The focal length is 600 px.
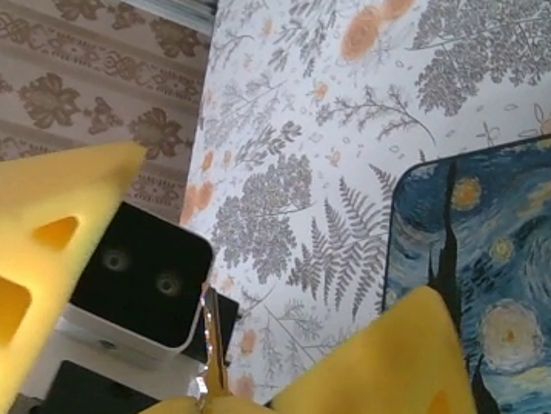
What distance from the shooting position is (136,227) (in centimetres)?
19.2

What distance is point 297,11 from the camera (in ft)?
1.77

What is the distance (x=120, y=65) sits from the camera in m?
0.73

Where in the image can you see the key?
[213,373]

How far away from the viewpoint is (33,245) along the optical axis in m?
0.08

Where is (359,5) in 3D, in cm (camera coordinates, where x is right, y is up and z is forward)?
(6.2, 15.2, 46.3)

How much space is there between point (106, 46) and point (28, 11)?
0.10m

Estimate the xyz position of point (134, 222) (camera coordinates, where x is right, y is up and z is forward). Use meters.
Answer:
(-0.046, -0.005, 0.192)

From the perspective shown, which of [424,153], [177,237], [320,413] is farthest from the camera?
[424,153]

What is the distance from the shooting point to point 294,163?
0.48 m

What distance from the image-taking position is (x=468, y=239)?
0.753ft

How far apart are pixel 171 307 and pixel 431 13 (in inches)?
11.41

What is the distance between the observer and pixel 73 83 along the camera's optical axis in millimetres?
696

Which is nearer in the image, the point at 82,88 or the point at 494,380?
the point at 494,380

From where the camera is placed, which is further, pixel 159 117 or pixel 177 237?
pixel 159 117

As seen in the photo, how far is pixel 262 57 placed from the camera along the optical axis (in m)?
0.58

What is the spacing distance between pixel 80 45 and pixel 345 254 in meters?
0.47

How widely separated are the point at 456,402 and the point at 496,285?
0.410 ft
